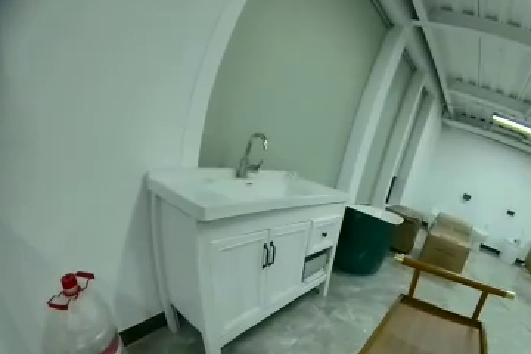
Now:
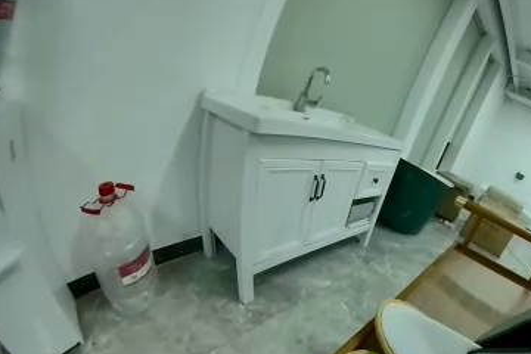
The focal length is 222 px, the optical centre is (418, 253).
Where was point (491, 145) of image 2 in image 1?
[436, 171]
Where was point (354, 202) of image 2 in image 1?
[307, 259]
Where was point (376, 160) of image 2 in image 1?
[322, 215]
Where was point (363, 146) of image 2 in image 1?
[307, 207]
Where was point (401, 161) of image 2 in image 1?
[348, 210]
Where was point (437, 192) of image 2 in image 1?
[388, 230]
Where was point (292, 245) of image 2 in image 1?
[253, 312]
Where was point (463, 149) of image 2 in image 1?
[409, 181]
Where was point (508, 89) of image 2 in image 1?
[444, 117]
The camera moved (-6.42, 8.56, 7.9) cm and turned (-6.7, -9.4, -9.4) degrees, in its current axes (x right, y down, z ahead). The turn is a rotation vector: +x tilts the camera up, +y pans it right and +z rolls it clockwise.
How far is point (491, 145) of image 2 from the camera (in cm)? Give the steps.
In image 1: (436, 171)
Lens distortion: too large to triangulate
Depth by eye ~ 438.0 cm
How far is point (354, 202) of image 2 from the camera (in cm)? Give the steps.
In image 1: (307, 259)
Lens distortion: too large to triangulate
Depth by eye ~ 124.0 cm
